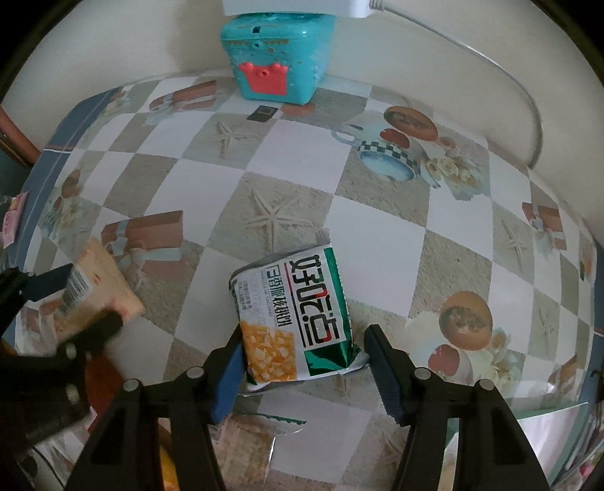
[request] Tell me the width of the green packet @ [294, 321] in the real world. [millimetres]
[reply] ~48 millimetres
